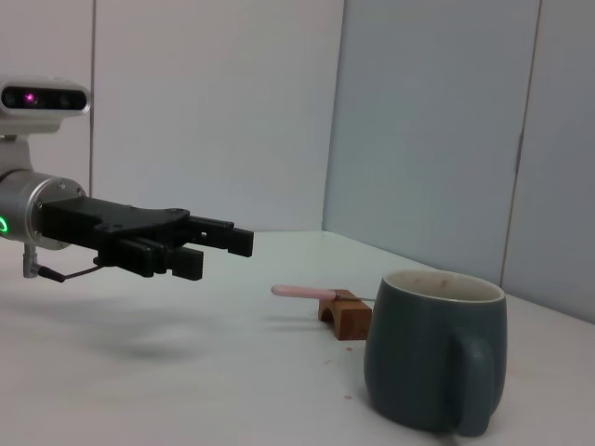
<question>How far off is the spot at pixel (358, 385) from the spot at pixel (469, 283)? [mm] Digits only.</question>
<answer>109</answer>
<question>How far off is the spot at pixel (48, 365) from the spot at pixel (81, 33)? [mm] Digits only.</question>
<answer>543</answer>
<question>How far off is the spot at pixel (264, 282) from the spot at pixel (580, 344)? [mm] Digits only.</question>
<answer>337</answer>
